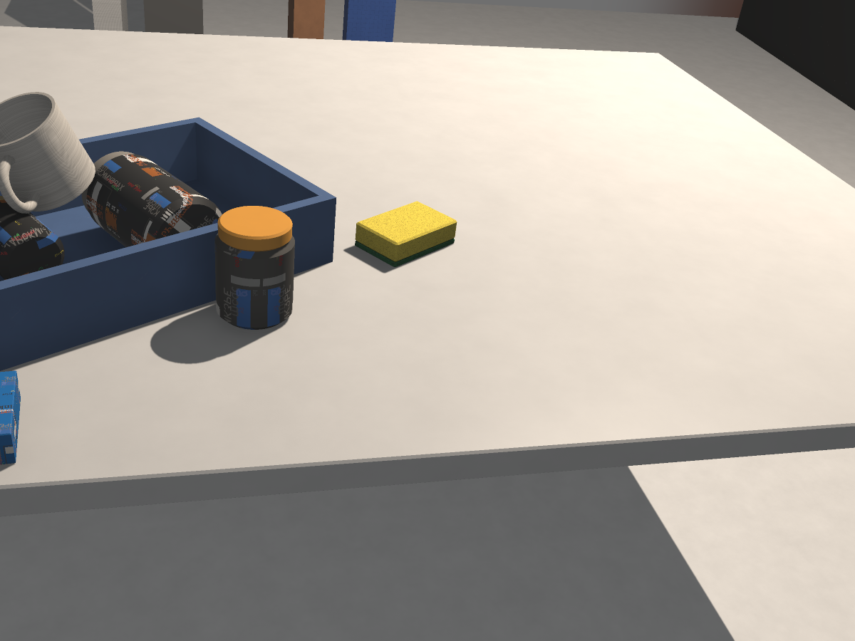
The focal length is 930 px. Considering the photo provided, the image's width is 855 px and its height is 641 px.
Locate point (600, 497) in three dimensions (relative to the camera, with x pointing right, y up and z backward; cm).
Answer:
(34.7, -35.6, -186.4)

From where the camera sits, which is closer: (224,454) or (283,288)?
(224,454)

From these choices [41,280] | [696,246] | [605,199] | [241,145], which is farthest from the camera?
[605,199]

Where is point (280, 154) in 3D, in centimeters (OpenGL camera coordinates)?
(-19.4, 21.8, -122.1)

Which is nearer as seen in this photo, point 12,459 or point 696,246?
point 12,459

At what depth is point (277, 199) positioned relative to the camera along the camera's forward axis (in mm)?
1007

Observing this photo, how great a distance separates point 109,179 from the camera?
921 millimetres

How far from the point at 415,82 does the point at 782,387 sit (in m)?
0.888

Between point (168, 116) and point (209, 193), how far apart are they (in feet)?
0.873

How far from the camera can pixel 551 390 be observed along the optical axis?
82.9 centimetres

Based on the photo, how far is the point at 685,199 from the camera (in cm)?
123.9

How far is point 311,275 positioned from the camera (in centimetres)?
95.8

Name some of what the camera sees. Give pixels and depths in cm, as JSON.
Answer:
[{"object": "mug", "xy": [40, 155], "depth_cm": 86.1}]

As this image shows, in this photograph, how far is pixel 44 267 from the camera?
0.869 m

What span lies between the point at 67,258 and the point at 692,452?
63.0 centimetres

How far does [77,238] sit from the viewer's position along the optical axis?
3.176ft

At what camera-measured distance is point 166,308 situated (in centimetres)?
86.1

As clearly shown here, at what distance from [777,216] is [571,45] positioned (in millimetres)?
3839
